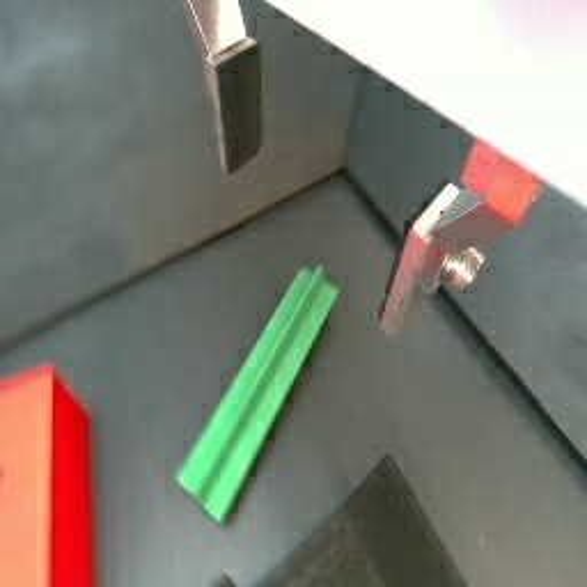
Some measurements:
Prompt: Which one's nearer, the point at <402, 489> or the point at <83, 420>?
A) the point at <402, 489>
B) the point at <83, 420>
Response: A) the point at <402, 489>

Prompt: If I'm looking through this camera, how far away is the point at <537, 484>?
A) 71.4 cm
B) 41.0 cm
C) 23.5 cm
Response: C) 23.5 cm

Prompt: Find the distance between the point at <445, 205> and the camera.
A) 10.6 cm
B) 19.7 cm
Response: A) 10.6 cm

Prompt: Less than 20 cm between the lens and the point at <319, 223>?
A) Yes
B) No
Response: B) No

